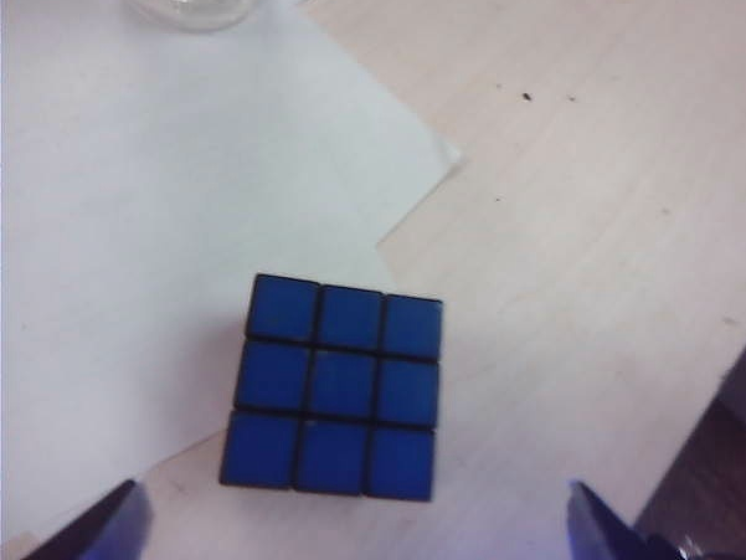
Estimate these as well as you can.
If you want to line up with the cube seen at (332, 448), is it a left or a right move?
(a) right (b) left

b

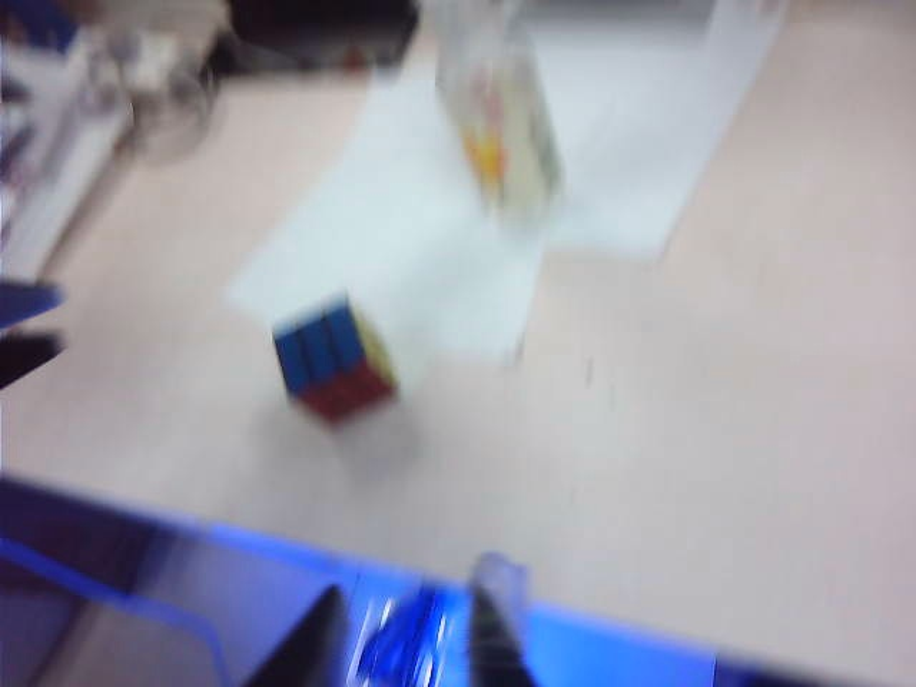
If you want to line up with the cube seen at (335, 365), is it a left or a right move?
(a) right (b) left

b

